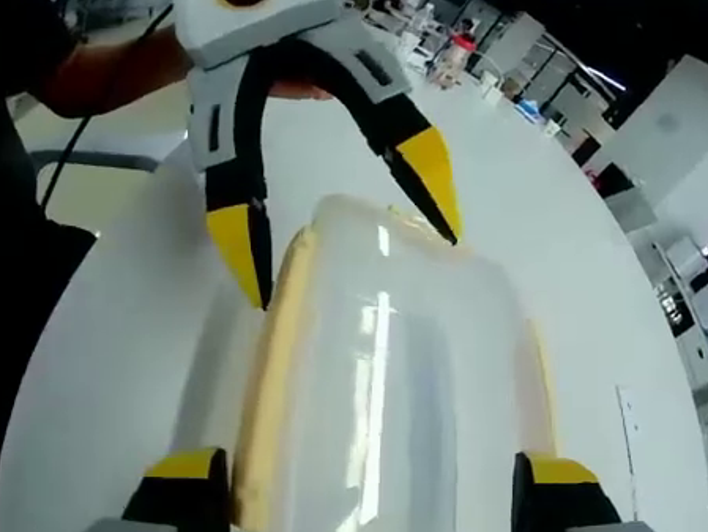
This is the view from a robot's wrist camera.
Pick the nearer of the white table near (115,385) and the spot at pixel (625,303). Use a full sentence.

Looking at the white table near (115,385) and the spot at pixel (625,303), what sits nearer the lens is the white table near (115,385).

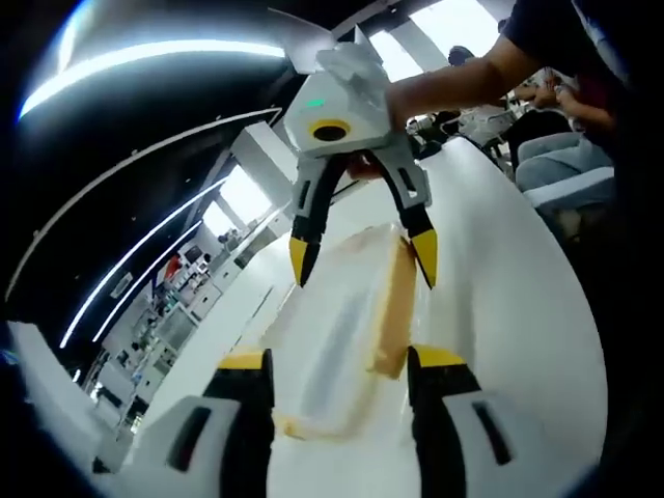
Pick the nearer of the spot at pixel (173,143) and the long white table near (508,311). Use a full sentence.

Looking at the spot at pixel (173,143) and the long white table near (508,311), what sits nearer the lens is the long white table near (508,311).

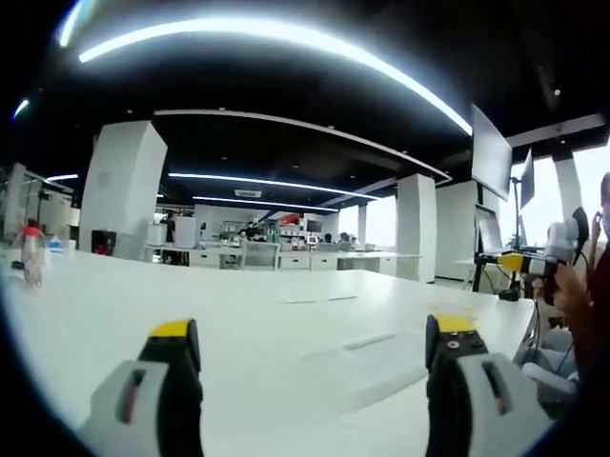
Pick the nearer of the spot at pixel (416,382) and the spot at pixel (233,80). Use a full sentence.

Looking at the spot at pixel (416,382) and the spot at pixel (233,80), what sits nearer the lens is the spot at pixel (416,382).

